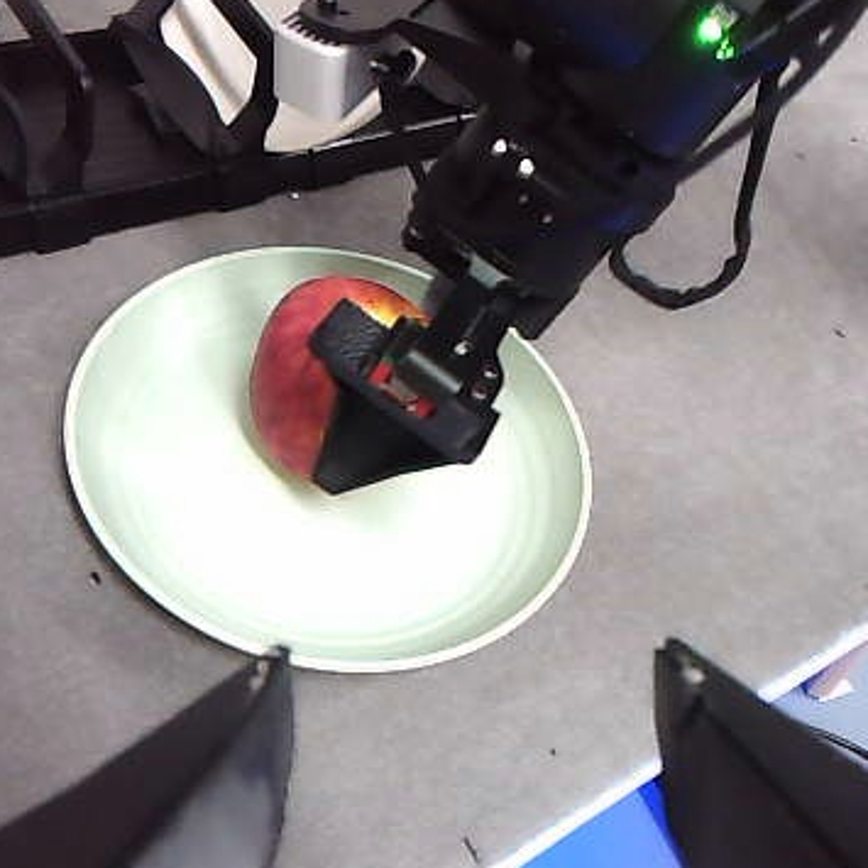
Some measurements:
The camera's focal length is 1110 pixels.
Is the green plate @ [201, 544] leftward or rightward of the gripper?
left
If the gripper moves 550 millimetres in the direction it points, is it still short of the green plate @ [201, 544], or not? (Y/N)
N
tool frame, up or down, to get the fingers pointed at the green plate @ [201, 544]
down
